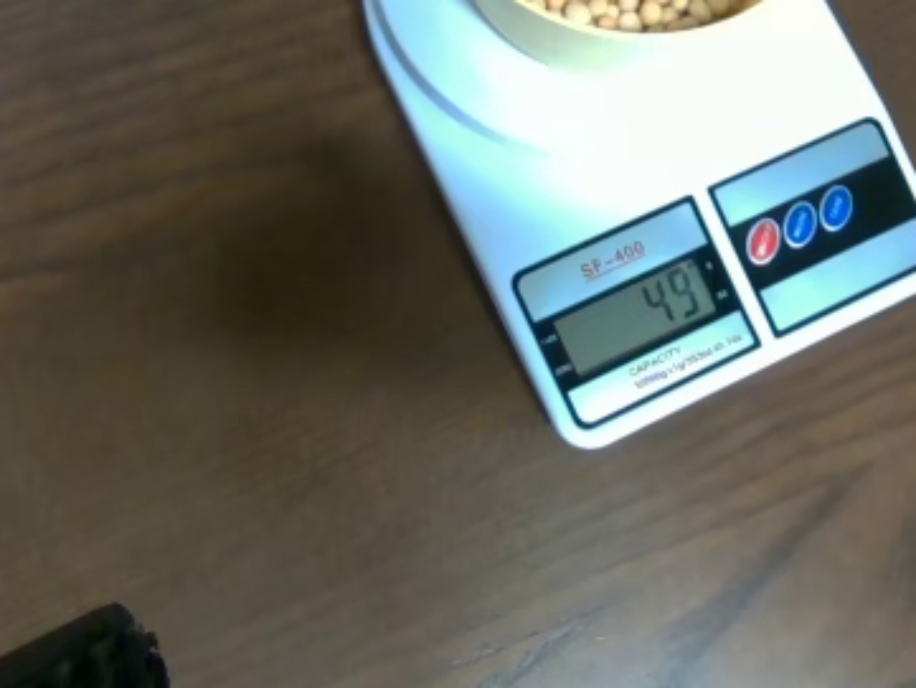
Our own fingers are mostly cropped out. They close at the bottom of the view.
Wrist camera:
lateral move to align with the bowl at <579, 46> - right 0.007 m
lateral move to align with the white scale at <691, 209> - right 0.045 m
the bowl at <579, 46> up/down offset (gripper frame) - up 0.054 m
